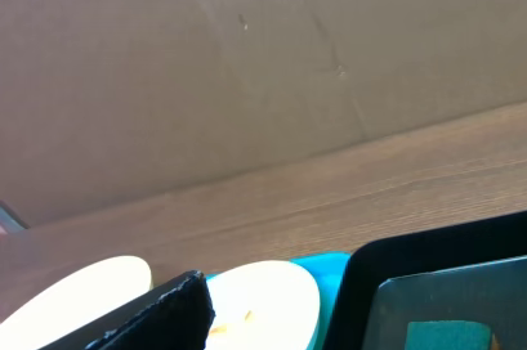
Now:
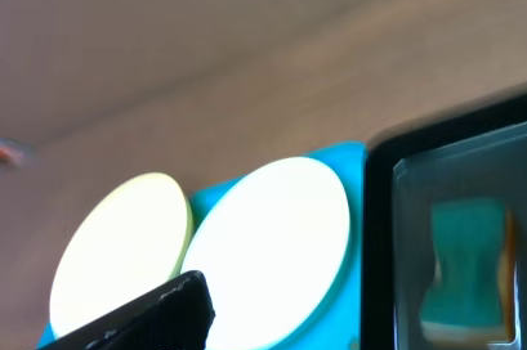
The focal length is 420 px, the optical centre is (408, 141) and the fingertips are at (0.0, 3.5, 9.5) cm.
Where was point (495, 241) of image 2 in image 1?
out of view
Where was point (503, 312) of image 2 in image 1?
out of view
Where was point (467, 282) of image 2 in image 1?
out of view
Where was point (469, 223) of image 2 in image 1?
[448, 347]
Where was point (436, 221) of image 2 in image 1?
[410, 341]
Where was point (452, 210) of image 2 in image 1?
[431, 331]
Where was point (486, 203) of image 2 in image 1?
[471, 328]
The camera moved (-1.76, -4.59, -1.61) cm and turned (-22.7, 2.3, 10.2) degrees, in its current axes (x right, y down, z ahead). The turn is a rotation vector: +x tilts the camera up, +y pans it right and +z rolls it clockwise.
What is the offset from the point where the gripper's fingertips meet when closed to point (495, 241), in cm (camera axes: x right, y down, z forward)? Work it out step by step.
Same point in image 1: out of view, so can't triangulate
Depth ~ 28.8 cm
Right of the camera = (x - centre x) * depth / focal length = (495 - 408) * 28.8 / 420 = 6.0 cm
Down from the camera = (y - centre y) * depth / focal length = (241 - 141) * 28.8 / 420 = 6.9 cm
Offset = (right, down, depth) - fingertips = (6.0, 6.9, 28.8) - (0.0, 3.5, 9.5) = (6.0, 3.4, 19.3) cm
Between the fingers? no
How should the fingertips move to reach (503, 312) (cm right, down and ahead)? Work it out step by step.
Same point in image 1: out of view, so can't triangulate
Depth ~ 26.5 cm
Right of the camera = (x - centre x) * depth / focal length = (503 - 408) * 26.5 / 420 = 6.0 cm
Down from the camera = (y - centre y) * depth / focal length = (312 - 141) * 26.5 / 420 = 10.8 cm
Offset = (right, down, depth) - fingertips = (6.0, 10.8, 26.5) - (0.0, 3.5, 9.5) = (6.0, 7.3, 17.0) cm
Between the fingers? no
